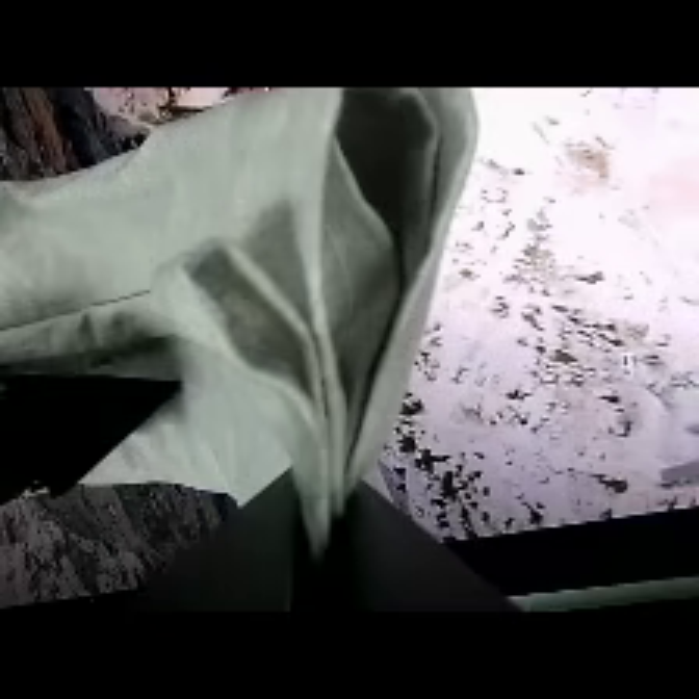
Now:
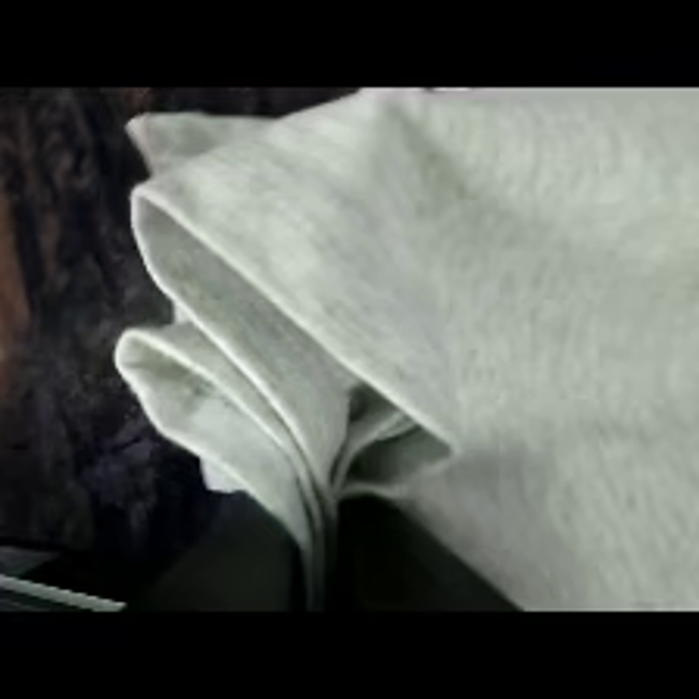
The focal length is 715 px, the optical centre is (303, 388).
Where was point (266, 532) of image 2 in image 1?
on the gripper
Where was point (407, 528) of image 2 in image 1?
on the gripper
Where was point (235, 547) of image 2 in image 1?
on the gripper
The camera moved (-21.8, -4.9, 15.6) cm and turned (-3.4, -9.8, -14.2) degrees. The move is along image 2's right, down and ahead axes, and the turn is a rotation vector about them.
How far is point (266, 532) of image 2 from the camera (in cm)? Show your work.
Match in image 1: it moves with the camera, so can't triangulate
Depth by eye ≈ 15.2 cm
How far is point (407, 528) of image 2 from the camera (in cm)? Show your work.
Match in image 1: it moves with the camera, so can't triangulate
Depth by eye ≈ 15.3 cm
